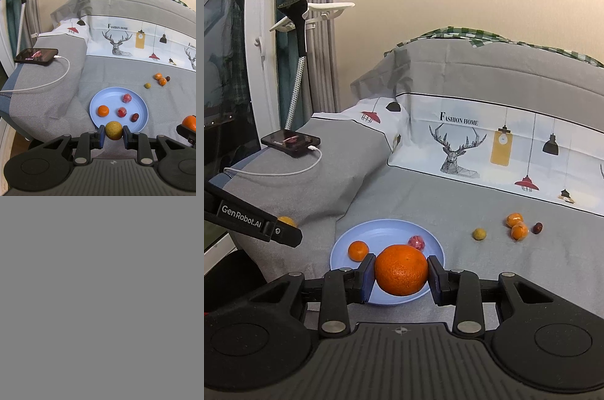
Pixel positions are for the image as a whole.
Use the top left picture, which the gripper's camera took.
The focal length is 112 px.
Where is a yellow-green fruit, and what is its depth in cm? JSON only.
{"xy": [114, 130], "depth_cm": 13.2}
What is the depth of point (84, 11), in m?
0.51
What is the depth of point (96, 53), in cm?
60.3
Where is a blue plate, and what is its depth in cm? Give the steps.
Location: (105, 96)
Opposite edges: (89, 105), (148, 112)
Apparent span = √((148 - 89)² + (112 - 105)²) = 59 px
Actual span ≈ 20.1 cm
Distance = focal length · actual span / apparent span = 112 · 20.1 / 59 = 38.2 cm
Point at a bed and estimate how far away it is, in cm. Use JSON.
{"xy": [185, 102], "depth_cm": 45.9}
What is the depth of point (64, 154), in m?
0.07
